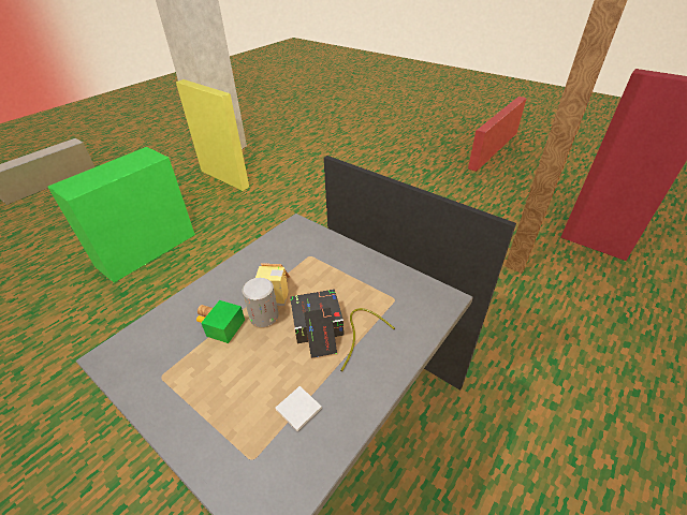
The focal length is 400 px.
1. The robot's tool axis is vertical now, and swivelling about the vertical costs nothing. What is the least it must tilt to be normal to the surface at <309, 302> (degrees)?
0 degrees
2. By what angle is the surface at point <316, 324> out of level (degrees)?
51 degrees
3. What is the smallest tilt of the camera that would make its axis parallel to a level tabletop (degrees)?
41 degrees
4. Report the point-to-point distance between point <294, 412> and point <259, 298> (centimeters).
27 centimeters
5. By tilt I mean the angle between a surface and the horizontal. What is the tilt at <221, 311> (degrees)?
0 degrees
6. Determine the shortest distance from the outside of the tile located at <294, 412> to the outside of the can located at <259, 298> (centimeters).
19 centimeters
